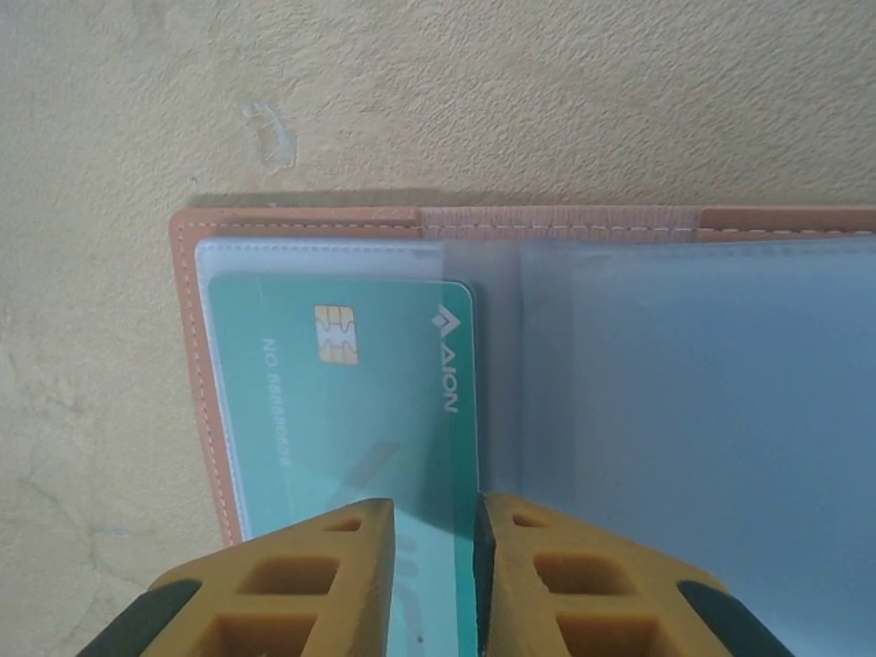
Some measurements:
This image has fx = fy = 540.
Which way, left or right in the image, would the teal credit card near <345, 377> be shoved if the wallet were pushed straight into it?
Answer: left
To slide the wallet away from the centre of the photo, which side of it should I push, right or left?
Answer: left
